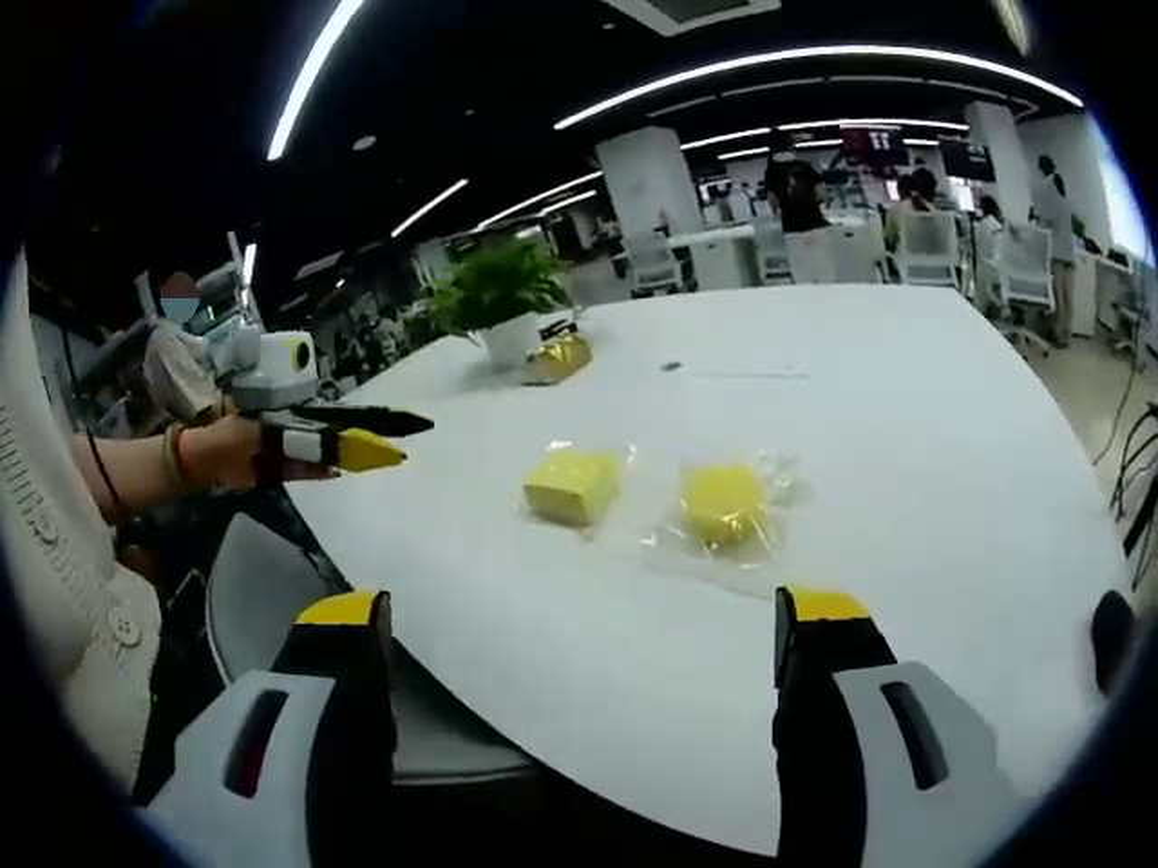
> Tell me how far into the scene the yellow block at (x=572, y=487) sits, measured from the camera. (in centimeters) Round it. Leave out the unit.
39
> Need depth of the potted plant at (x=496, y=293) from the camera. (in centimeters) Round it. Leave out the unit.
85
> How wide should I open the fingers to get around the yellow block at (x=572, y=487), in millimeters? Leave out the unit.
102
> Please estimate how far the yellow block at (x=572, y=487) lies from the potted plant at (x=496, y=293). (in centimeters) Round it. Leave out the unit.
62
